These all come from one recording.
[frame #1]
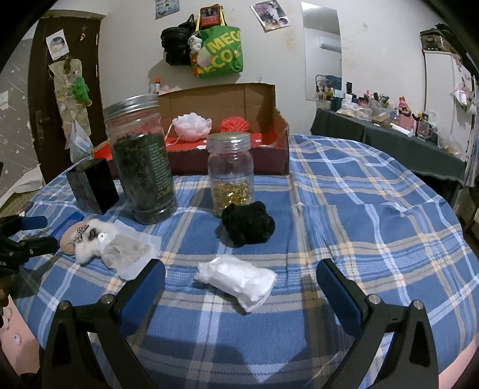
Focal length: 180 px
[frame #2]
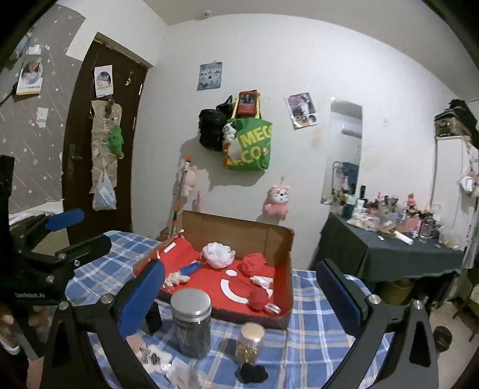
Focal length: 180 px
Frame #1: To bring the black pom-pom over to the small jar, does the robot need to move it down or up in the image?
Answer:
up
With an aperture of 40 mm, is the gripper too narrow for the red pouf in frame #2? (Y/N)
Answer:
Y
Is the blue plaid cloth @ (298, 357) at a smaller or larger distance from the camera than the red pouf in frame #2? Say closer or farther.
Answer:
closer
